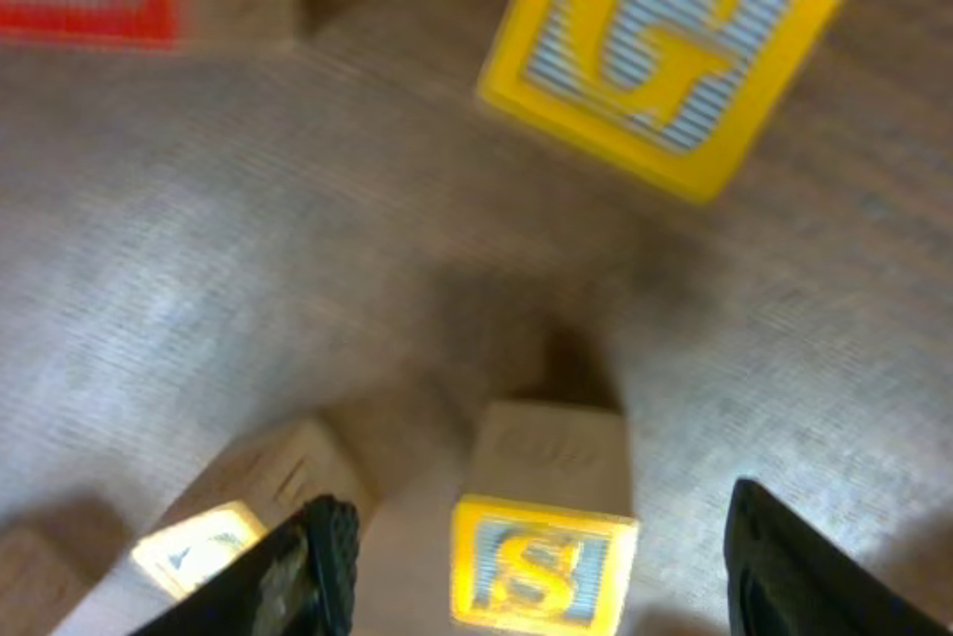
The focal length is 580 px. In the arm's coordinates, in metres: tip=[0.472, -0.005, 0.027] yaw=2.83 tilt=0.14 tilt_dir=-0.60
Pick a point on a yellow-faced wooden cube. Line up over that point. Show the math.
Yellow-faced wooden cube: pixel (545, 526)
Spot straight below the gripper: (516, 517)
Error right in the picture ≈ 0.005 m
Error up in the picture ≈ 0.000 m
Picture right, in the arm's axes = (cos(yaw), sin(yaw)) = (cos(2.83), sin(2.83)) = (-0.952, 0.307)
Picture up, in the arm's axes = (-sin(yaw), cos(yaw)) = (-0.307, -0.952)
Move = error right * picture right + error up * picture up = 0.005 * (-0.952, 0.307) + 0.000 * (-0.307, -0.952) = (-0.005, 0.002) m
New position = tip + move = (0.472, -0.005) + (-0.005, 0.002) = (0.467, -0.003) m
Length of the move = sqrt((-0.005)^2 + 0.002^2) = 0.005 m
Lined up before the move (within 0.02 m)? 0.005 < 0.02, so yes
